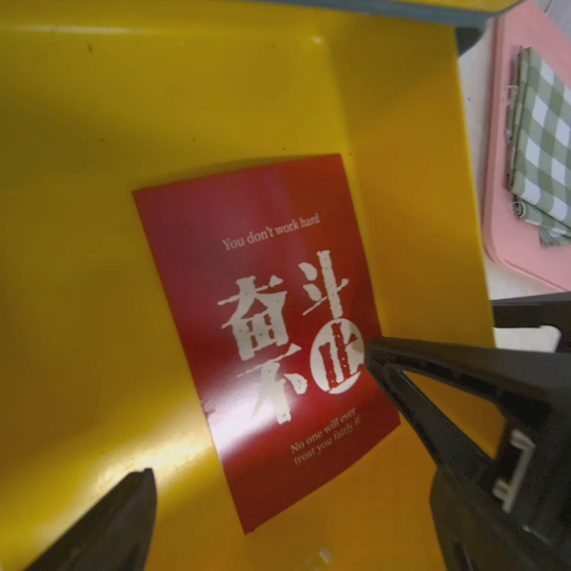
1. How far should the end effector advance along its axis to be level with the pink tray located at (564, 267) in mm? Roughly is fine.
294
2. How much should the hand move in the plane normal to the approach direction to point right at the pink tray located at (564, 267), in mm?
328 right and 58 down
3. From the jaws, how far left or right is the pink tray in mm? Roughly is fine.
328 right
